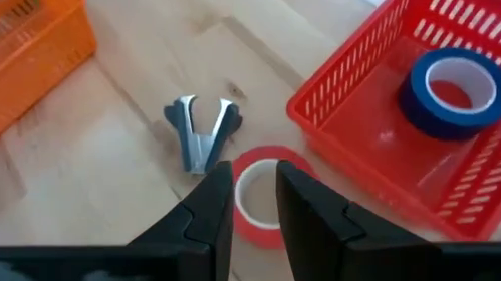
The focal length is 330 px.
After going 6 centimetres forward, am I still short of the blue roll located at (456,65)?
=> Yes.
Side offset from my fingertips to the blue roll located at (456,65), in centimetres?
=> 14.4 to the right
